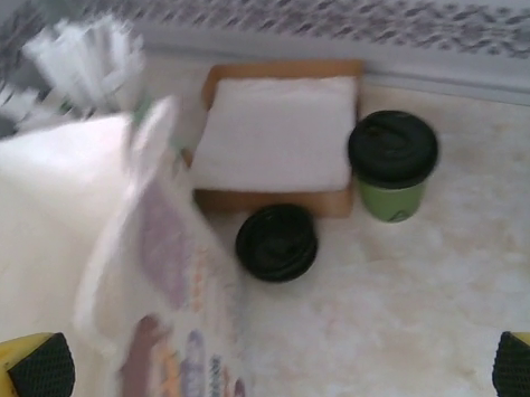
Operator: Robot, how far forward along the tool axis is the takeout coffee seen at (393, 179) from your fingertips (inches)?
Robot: Around 11.6 in to go.
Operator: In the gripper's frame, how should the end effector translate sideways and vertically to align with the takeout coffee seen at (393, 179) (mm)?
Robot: It's 102 mm right and 94 mm down.
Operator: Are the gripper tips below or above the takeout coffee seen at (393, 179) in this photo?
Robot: The gripper tips appear below the takeout coffee seen at (393, 179) in the photo.
